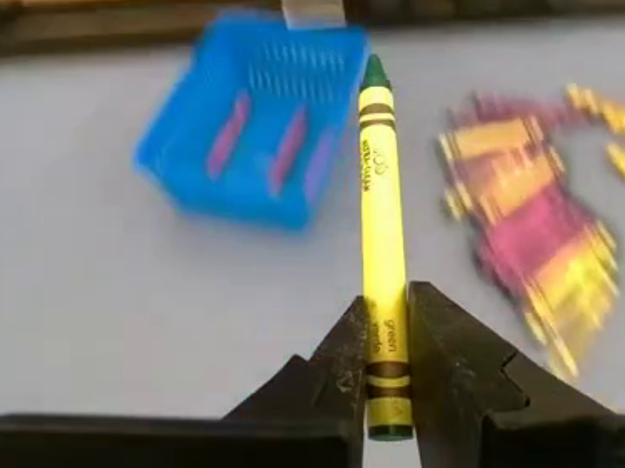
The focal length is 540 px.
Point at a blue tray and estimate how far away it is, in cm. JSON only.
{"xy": [237, 72], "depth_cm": 41.9}
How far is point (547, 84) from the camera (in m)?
0.42
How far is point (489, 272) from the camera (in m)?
0.33
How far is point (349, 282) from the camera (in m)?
0.33
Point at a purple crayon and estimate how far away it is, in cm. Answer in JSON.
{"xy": [227, 139], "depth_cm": 38.8}
